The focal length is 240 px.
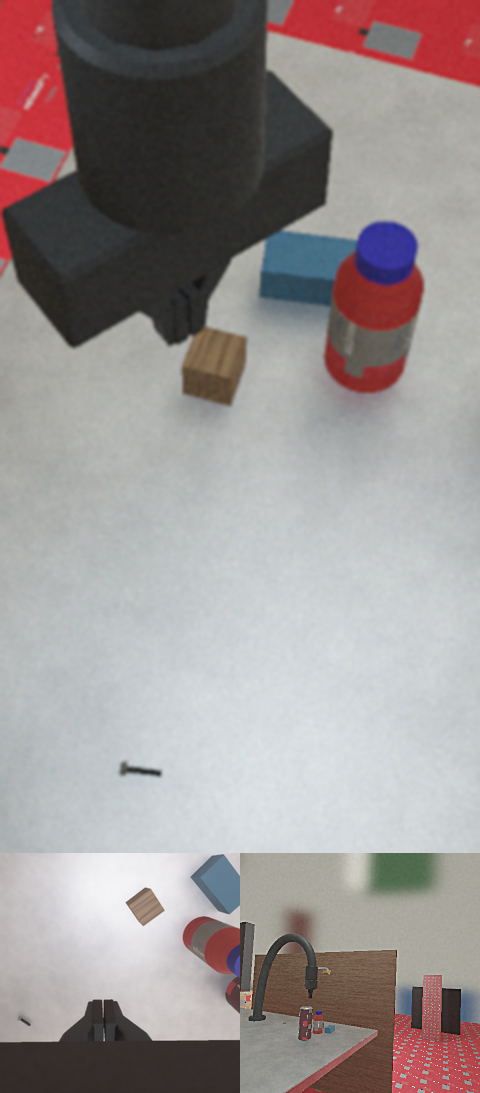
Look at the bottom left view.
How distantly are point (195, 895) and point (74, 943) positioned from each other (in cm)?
15.3

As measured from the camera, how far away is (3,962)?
288 mm

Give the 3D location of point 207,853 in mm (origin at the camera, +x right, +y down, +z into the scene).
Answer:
(95, -131, 269)

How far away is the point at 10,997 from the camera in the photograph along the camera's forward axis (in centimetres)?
30.8

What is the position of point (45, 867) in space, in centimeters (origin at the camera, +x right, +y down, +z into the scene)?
(-8.1, -11.5, 25.3)

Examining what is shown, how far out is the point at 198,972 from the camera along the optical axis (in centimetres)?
32.6

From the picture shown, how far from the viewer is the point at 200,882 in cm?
26.3

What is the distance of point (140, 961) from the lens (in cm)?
31.0

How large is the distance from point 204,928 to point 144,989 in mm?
110

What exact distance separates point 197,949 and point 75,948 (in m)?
0.141

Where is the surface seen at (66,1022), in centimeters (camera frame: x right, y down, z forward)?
(-7.5, 6.9, 33.3)

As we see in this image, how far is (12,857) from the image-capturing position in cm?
24.5

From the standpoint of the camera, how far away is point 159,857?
0.866 feet

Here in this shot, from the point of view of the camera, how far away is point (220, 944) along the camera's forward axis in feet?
0.756

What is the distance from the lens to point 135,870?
26.6cm
